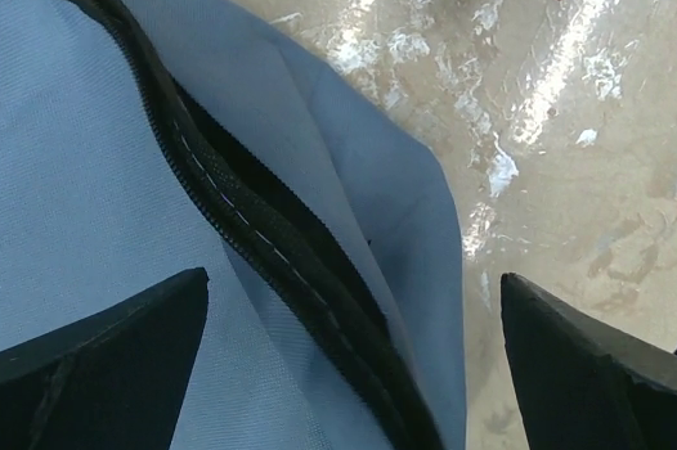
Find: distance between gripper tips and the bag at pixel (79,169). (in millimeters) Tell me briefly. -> 101 mm.
